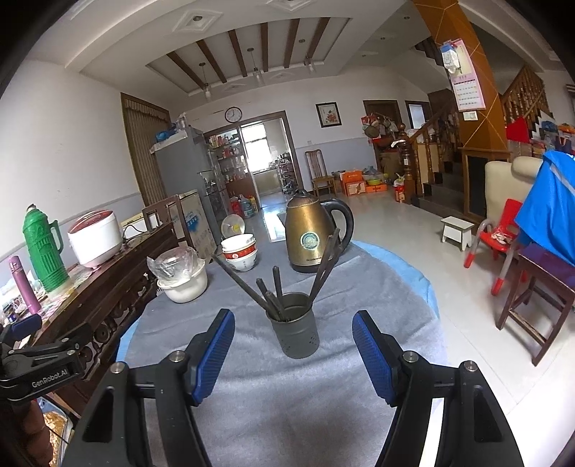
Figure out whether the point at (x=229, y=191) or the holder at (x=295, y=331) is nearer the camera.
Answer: the holder at (x=295, y=331)
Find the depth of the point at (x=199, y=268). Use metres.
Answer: 0.65 metres
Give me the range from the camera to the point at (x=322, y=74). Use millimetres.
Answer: 3539 millimetres
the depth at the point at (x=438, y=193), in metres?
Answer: 2.39 metres
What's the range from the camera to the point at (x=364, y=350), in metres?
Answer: 0.10 metres
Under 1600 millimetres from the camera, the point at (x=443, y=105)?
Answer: no
